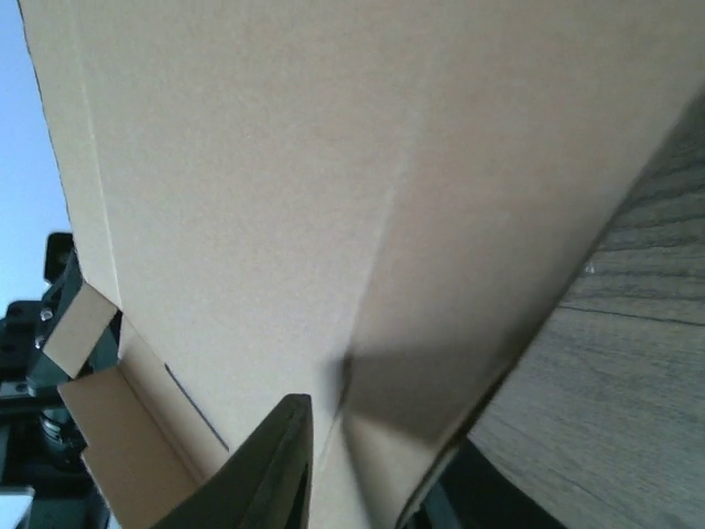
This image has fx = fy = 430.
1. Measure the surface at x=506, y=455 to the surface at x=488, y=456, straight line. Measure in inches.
Approximately 0.8 in.
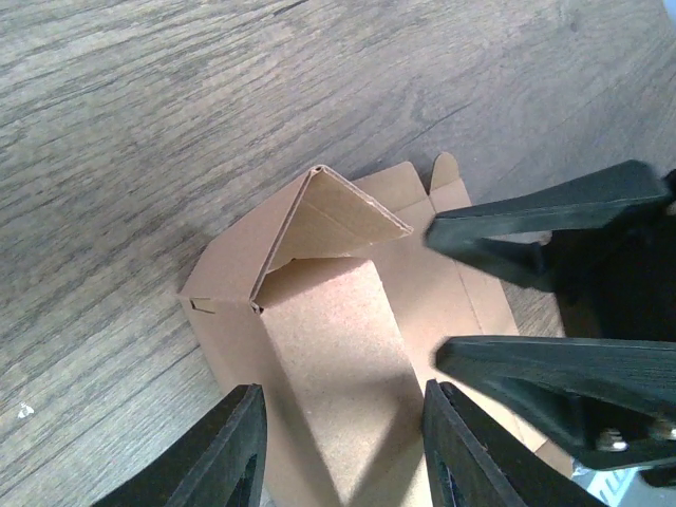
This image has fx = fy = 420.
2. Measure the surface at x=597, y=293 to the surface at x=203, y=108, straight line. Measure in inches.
Approximately 7.9 in.
